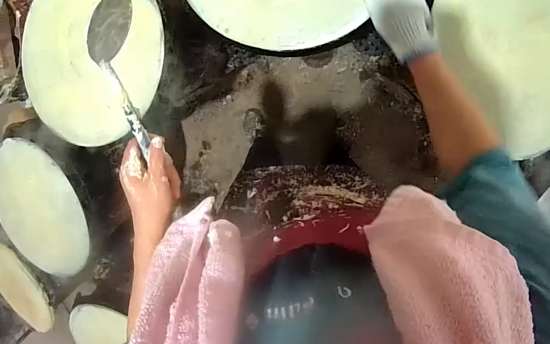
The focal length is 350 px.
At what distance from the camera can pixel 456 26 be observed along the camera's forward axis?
47.0 centimetres

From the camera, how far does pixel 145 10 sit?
0.524m

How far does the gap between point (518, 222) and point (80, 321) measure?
107.9cm

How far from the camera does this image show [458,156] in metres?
0.385

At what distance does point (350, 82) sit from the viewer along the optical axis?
1269 millimetres

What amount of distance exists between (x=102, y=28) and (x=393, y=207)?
38.8 centimetres

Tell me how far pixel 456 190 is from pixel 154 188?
0.350m

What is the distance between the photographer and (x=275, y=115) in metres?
1.336

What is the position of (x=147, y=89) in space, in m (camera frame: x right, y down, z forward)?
(-0.228, -0.144, 0.574)

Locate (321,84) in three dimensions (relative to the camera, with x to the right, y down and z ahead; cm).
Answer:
(17.9, -33.3, 128.5)

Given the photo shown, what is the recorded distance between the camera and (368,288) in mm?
244

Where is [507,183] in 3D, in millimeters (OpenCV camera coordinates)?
(242, 18, 302)

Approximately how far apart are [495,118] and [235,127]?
1.033m

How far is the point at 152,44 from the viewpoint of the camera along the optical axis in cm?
54.8

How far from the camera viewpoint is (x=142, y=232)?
392mm

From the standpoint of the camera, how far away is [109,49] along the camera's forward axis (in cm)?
38.3
